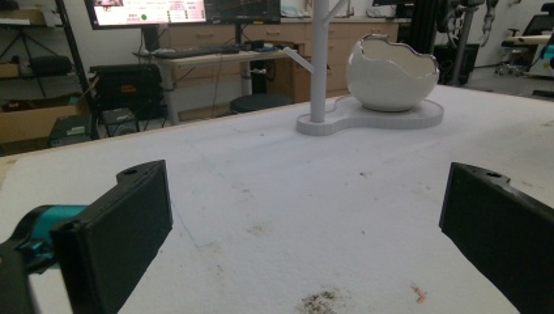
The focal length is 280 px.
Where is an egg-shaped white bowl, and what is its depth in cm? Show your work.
Location: (391, 73)
Opposite edges: (348, 60), (428, 93)
Size in the image = sqrt((428 - 348)**2 + (93 - 60)**2) = 87 px
True size ~ 12.3 cm
Depth = focal length * true size / size in the image = 280 * 12.3 / 87 = 39.6 cm
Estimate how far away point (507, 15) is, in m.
4.119
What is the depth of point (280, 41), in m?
2.395
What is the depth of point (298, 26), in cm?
266.0
